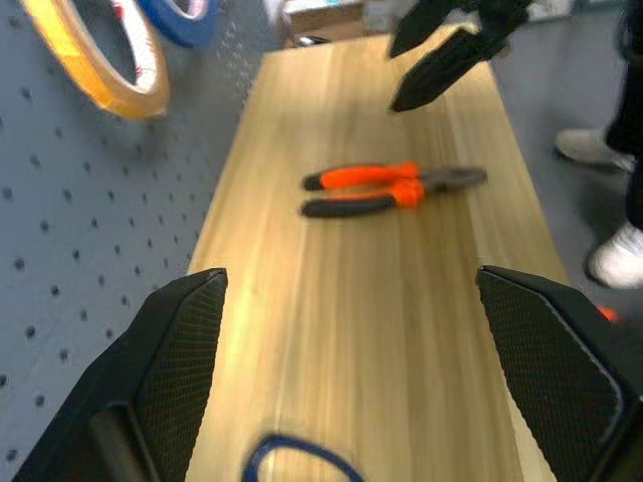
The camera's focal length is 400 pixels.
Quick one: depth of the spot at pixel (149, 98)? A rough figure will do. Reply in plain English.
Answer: That's 223 millimeters.
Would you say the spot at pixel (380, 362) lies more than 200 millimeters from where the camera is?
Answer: yes
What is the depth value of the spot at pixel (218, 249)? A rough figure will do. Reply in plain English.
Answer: Around 352 millimeters.
